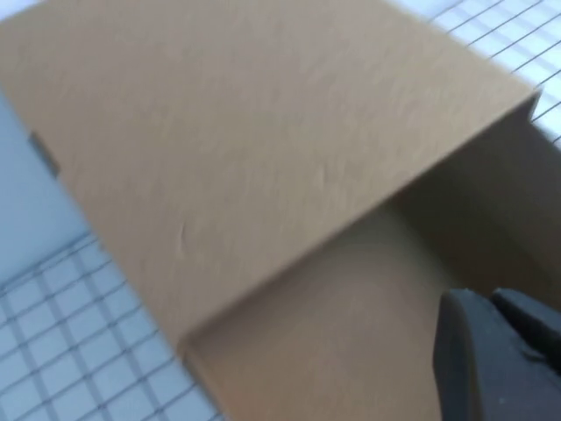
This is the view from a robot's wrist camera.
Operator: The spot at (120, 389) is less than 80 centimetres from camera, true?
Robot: yes
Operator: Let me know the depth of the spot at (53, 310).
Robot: approximately 64.2 centimetres
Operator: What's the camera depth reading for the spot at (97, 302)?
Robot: approximately 63.8 centimetres
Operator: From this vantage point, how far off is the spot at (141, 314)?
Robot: approximately 62.0 centimetres
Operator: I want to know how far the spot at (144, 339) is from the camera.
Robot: approximately 60.2 centimetres
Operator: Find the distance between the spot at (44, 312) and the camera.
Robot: approximately 64.2 centimetres
